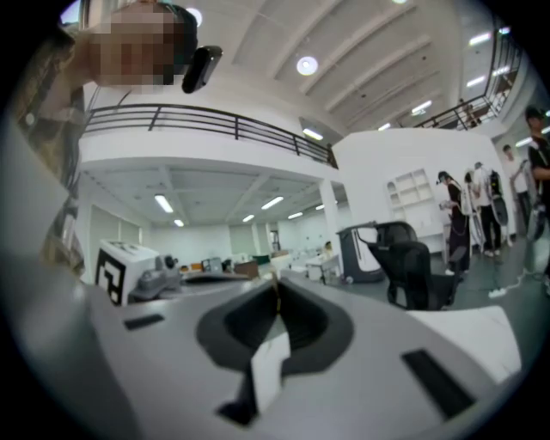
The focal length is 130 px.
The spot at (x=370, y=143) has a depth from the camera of 262.7 cm.
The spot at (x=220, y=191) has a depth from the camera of 314.1 cm.
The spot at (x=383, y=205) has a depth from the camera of 249.0 cm.
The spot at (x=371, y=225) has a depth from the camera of 215.8 cm.
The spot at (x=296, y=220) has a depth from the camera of 698.9 cm.
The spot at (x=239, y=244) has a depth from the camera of 646.5 cm.
